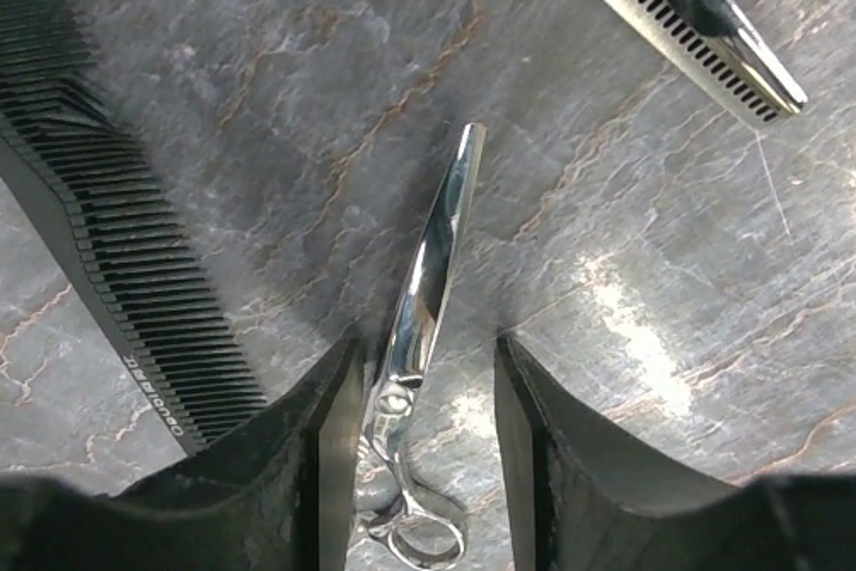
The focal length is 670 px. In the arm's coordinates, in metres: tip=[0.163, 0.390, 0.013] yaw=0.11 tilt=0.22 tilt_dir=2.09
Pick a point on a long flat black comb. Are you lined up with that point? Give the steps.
Long flat black comb: at (58, 179)
Going straight down, the gripper lands at: (429, 350)
Offset right in the image ≈ -0.069 m
Offset up in the image ≈ 0.043 m
Image right, in the arm's axes = (cos(yaw), sin(yaw)) = (cos(0.11), sin(0.11)) = (0.994, 0.110)
Image up, in the arm's axes = (-sin(yaw), cos(yaw)) = (-0.110, 0.994)
Move = offset right × image right + offset up × image up = -0.069 × (0.994, 0.110) + 0.043 × (-0.110, 0.994) = (-0.073, 0.035) m
Target = tip + move = (0.163, 0.390) + (-0.073, 0.035) = (0.090, 0.425) m
Length of the move = √((-0.073)² + 0.035²) = 0.081 m
Lined up (within 0.02 m)? 0.081 ≥ 0.02, so no
